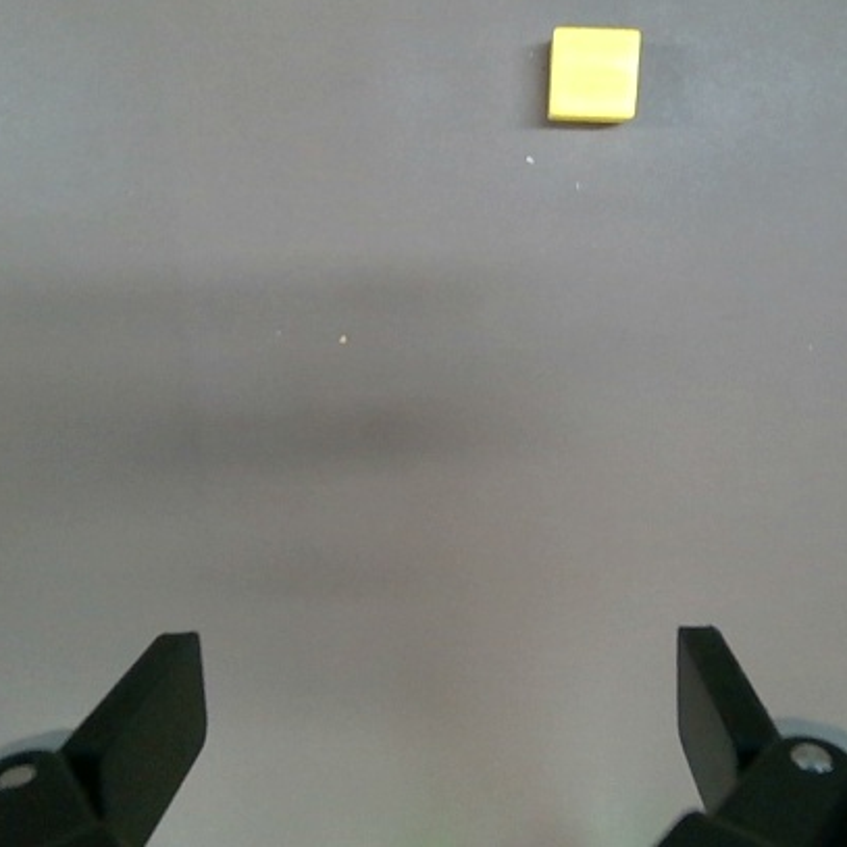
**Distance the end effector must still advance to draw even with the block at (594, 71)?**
Still 32.2 centimeters.

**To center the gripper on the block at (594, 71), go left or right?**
Looks like right.

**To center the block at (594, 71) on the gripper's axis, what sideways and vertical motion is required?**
Go 7.1 centimeters to the right and 18.4 centimeters up.

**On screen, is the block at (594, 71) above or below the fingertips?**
In the photo, the block at (594, 71) is above the fingertips.

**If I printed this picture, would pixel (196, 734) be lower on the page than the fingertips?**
Yes.

